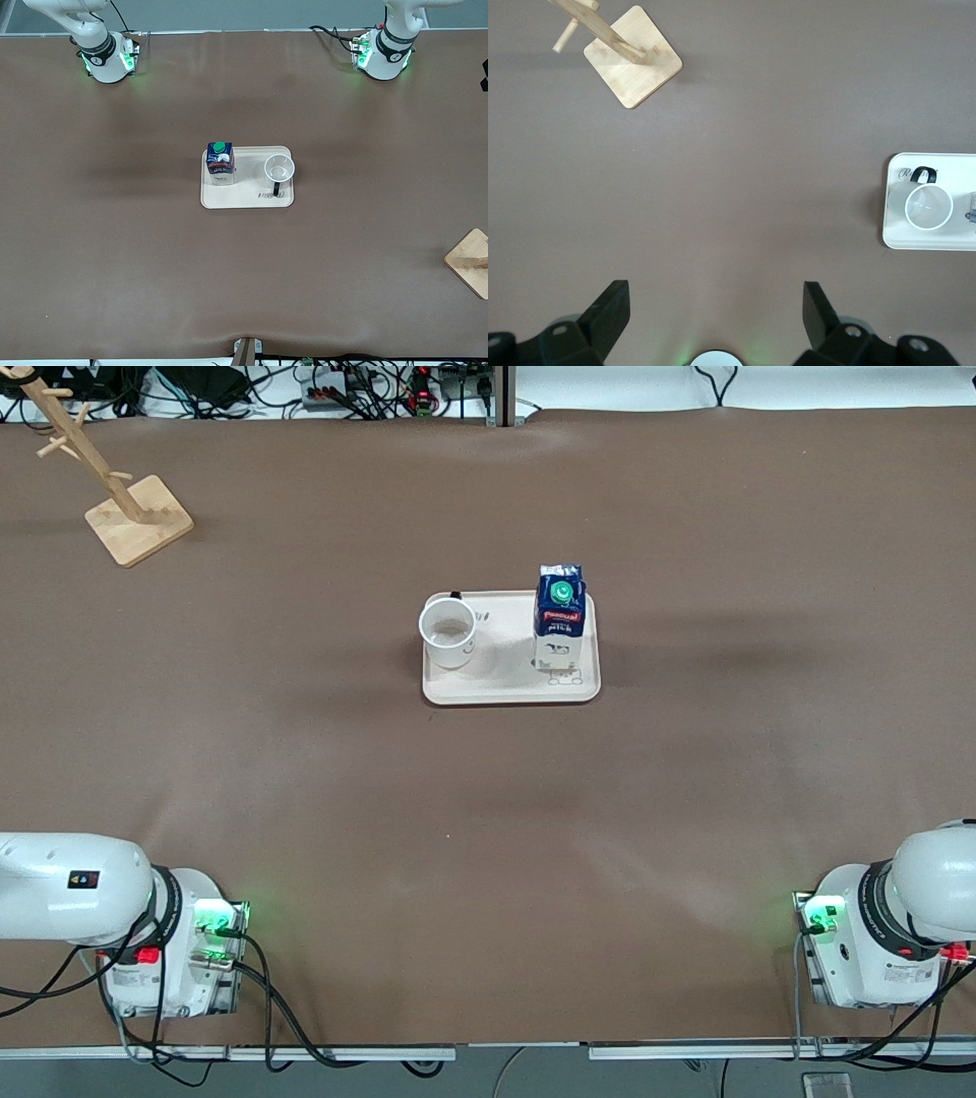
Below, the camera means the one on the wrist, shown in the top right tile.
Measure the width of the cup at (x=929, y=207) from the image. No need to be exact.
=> about 93 mm
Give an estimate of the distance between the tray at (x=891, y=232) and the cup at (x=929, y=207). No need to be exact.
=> about 96 mm
